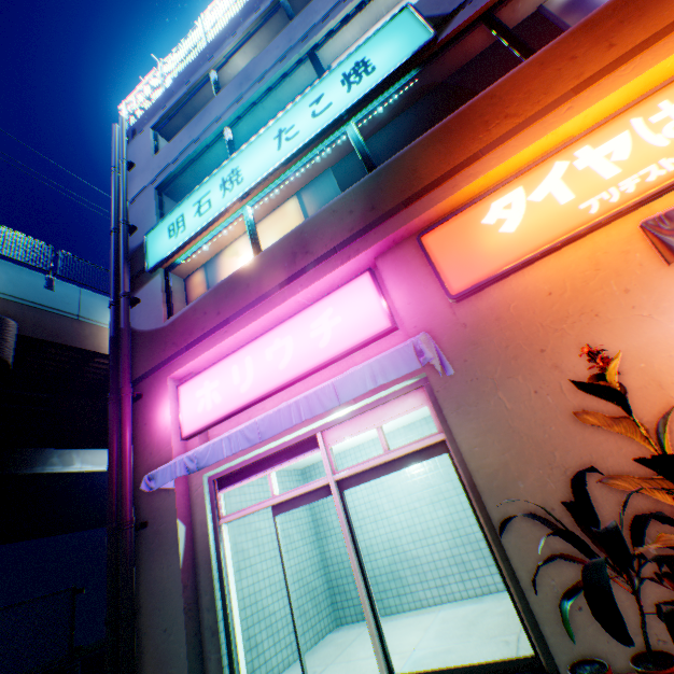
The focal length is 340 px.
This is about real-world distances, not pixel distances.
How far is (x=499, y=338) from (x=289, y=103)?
26.7 ft

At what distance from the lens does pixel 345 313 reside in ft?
17.9

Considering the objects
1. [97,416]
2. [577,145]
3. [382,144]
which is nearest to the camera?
[577,145]

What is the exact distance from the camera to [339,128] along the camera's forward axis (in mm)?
6771

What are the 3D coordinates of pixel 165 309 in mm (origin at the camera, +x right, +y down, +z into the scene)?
(-3976, -639, 7949)

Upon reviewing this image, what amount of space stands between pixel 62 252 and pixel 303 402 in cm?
1317

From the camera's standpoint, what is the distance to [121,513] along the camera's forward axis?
6108 millimetres

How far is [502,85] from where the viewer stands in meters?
5.10

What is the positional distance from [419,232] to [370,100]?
10.1ft

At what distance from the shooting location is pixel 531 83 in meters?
4.87

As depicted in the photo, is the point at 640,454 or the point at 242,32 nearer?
the point at 640,454

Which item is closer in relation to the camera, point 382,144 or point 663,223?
point 663,223

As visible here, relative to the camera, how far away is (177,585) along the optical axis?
552 centimetres

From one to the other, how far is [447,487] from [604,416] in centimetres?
422

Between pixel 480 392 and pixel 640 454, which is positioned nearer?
pixel 640 454

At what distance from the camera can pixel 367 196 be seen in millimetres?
5792

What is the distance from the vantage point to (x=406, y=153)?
222 inches

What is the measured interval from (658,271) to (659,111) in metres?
1.98

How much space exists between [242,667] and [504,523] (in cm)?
455

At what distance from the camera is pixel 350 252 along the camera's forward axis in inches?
222

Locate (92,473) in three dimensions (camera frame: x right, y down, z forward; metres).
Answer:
(-13.31, 7.39, 18.66)

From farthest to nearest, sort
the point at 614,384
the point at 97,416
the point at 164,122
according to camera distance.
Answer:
the point at 97,416, the point at 164,122, the point at 614,384

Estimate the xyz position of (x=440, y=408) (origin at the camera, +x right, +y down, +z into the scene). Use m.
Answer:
(1.39, 0.96, 4.63)
